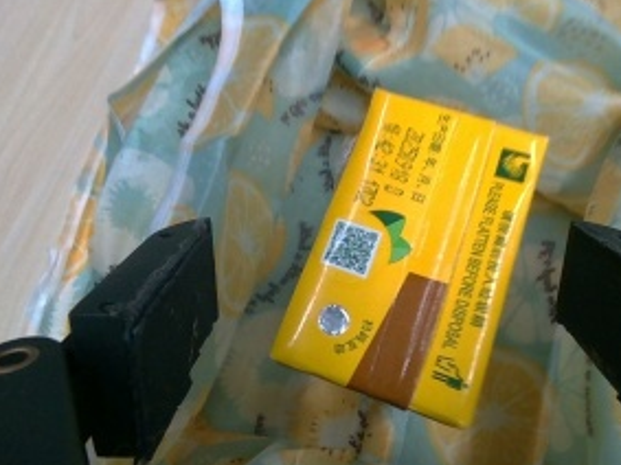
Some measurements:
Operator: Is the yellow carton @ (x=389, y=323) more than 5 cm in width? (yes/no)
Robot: No.
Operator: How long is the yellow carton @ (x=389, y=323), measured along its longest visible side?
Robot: 63 mm.
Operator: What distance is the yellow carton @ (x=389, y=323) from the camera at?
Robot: 93 mm.
